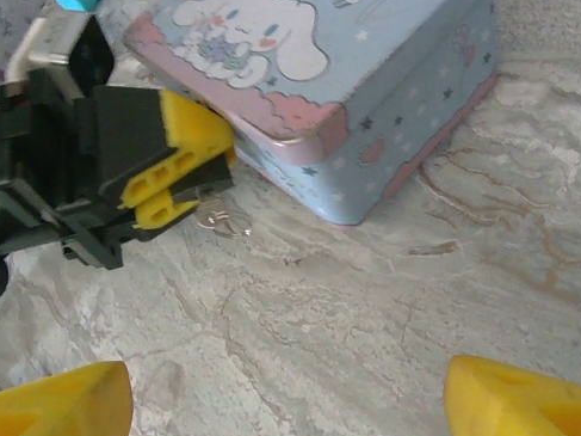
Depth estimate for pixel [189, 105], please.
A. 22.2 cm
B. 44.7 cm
A
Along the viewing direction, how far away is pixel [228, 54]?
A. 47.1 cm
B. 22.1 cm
B
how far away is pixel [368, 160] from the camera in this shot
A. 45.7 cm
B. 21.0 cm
B
